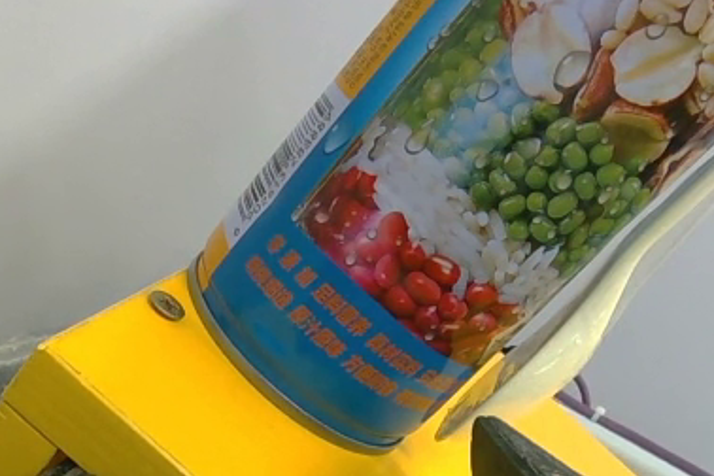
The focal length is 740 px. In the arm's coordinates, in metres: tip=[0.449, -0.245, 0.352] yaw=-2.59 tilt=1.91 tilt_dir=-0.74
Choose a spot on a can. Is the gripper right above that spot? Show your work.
Can: pixel (594, 33)
Where the gripper would land: (306, 433)
Error right in the picture ≈ -0.010 m (as if seen from straight overhead; perspective puts the point's pixel right of the landing spot)
Error up in the picture ≈ -0.003 m
Picture right, in the arm's axes = (cos(yaw), sin(yaw)) = (cos(-2.59), sin(-2.59)) = (-0.852, -0.524)
Picture up, in the arm's axes = (-sin(yaw), cos(yaw)) = (0.524, -0.852)
Move = error right · picture right + error up · picture up = -0.010 · (-0.852, -0.524) + (-0.003) · (0.524, -0.852) = (0.007, 0.008) m
Target = tip + move = (0.449, -0.245) + (0.007, 0.008) = (0.456, -0.237) m
Length of the move = √(0.007² + 0.008²) = 0.011 m
Lined up (within 0.02 m)? 0.011 < 0.02, so yes
